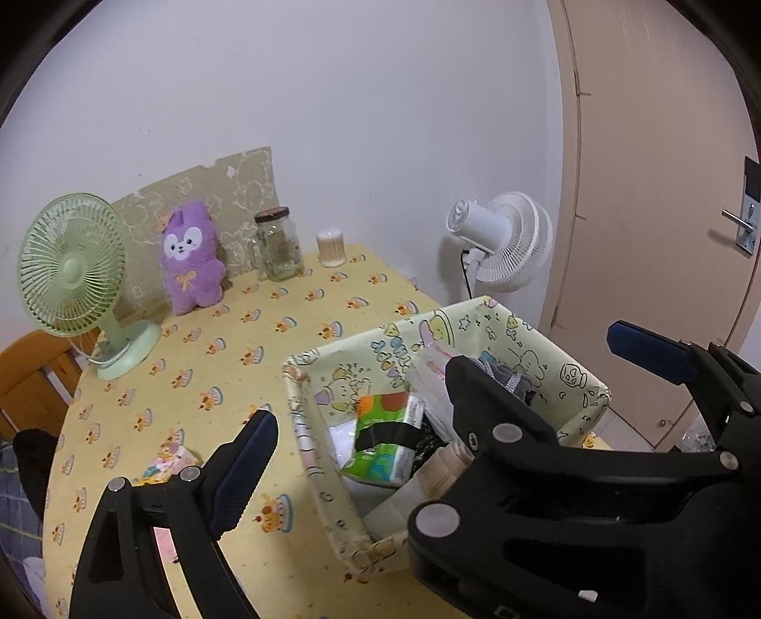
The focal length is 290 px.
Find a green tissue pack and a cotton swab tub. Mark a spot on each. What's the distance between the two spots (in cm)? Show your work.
Green tissue pack: pixel (383, 440), depth: about 20.1 cm
Cotton swab tub: pixel (331, 247), depth: about 57.2 cm
Gap in the image plane: about 27.1 cm
Depth gap = 57.2 - 20.1 = 37.1 cm
Straight-line distance = sqrt(gap in the image plane^2 + depth gap^2) = sqrt(27.1^2 + 37.1^2) = 45.9 cm
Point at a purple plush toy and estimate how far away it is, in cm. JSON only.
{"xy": [190, 256], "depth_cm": 45.8}
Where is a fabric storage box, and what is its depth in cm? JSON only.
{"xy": [328, 480], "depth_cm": 14.1}
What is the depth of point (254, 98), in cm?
42.4
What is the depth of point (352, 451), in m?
0.229
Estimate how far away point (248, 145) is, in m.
0.480
